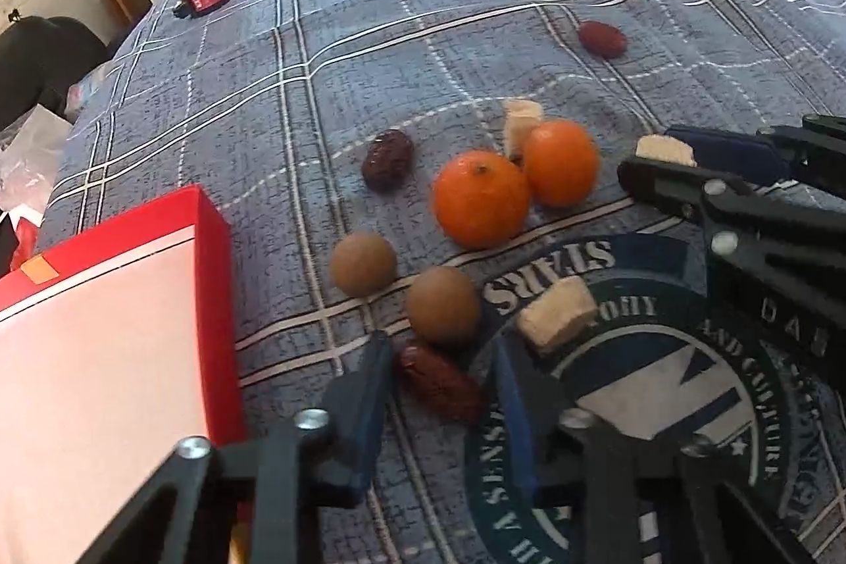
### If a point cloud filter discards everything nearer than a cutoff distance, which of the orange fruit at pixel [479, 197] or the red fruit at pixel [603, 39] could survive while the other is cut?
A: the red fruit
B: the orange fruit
A: the red fruit

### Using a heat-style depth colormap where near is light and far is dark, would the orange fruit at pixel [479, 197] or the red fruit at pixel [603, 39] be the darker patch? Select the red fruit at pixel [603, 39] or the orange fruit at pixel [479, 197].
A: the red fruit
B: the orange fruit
A: the red fruit

